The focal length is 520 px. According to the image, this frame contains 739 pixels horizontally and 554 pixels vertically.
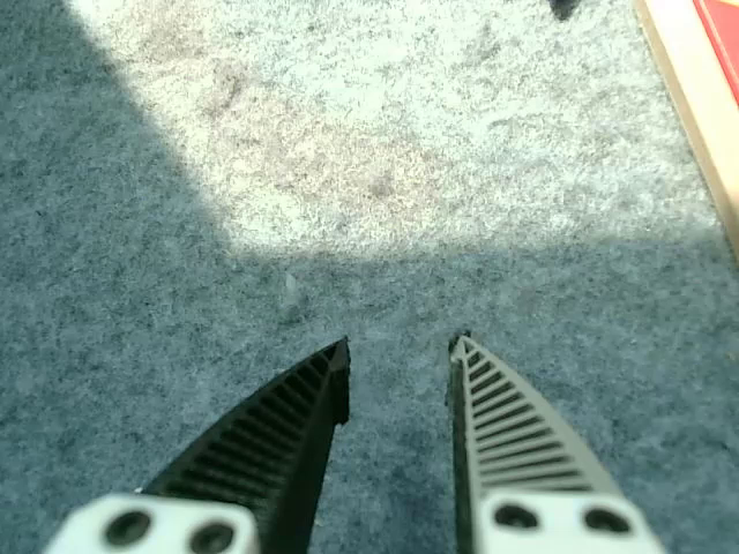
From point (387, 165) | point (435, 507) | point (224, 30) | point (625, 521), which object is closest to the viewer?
point (625, 521)

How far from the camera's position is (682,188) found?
0.459 ft

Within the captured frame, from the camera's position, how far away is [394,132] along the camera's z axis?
0.163m

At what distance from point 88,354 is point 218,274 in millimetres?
53

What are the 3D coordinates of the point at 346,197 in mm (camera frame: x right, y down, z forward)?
(-7, -25, 162)

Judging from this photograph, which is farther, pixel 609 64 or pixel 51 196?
pixel 51 196

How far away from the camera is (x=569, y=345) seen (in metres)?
0.139

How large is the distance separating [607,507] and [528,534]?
0.041 feet

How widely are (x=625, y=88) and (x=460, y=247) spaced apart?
65mm

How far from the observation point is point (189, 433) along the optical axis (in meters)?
0.160

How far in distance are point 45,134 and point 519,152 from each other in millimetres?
174

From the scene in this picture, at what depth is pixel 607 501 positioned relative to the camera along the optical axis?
71 mm

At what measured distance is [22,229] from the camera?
0.193 metres

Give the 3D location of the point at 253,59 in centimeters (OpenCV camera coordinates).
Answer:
(-4.0, -7.5, 18.1)

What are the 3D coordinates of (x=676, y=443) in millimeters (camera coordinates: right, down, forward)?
(75, 41, 129)

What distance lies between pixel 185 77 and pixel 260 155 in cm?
4.5

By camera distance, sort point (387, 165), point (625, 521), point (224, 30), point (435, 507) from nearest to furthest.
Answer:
point (625, 521) → point (435, 507) → point (387, 165) → point (224, 30)

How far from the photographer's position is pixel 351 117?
0.548 feet

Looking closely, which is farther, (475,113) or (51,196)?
(51,196)

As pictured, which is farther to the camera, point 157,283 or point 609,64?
point 157,283

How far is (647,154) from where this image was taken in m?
0.144

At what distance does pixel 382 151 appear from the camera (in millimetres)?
162

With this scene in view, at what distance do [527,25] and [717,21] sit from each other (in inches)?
1.98
